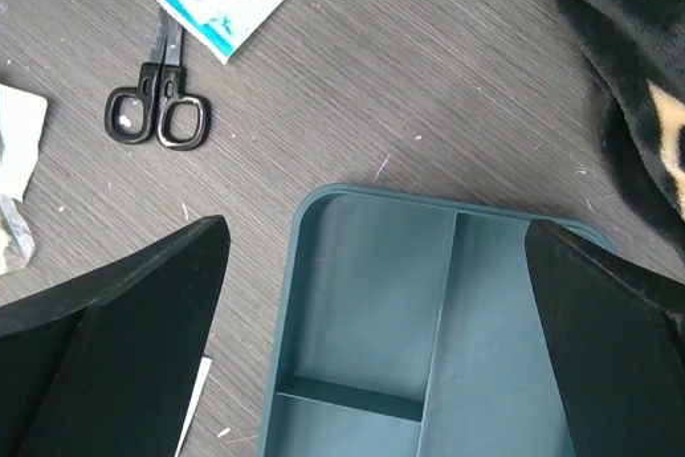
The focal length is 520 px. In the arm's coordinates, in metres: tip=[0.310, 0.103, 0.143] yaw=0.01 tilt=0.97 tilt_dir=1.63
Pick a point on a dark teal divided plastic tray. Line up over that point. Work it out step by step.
Dark teal divided plastic tray: at (411, 367)
Spot straight below the gripper: (399, 223)
Error right in the picture ≈ 0.005 m
Error up in the picture ≈ -0.076 m
Picture right, in the arm's axes = (cos(yaw), sin(yaw)) = (cos(0.01), sin(0.01)) = (1.000, 0.010)
Picture up, in the arm's axes = (-sin(yaw), cos(yaw)) = (-0.010, 1.000)
Move = error right × picture right + error up × picture up = 0.005 × (1.000, 0.010) + (-0.076) × (-0.010, 1.000) = (0.006, -0.076) m
Target = tip + move = (0.310, 0.103) + (0.006, -0.076) = (0.316, 0.027) m
Length of the move = √(0.006² + (-0.076)²) = 0.076 m
Lined up before the move (within 0.02 m)? 0.076 ≥ 0.02, so no
